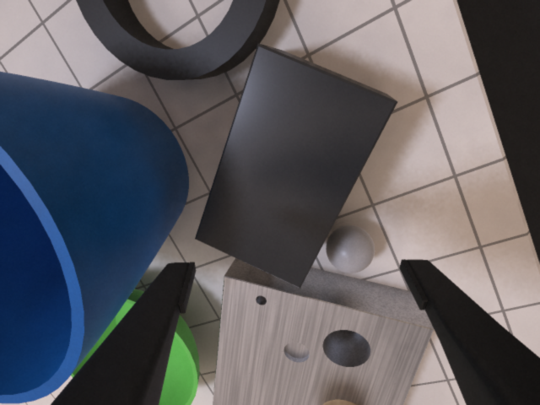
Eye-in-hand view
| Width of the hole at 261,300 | 7mm |
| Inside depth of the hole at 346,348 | 29mm |
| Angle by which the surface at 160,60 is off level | 0 deg |
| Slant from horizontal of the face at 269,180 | 0 deg |
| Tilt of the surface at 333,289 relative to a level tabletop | 90 deg |
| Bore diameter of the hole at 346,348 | 28mm |
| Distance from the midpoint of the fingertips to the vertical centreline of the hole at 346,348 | 95mm |
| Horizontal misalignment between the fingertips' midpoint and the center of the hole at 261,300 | 73mm |
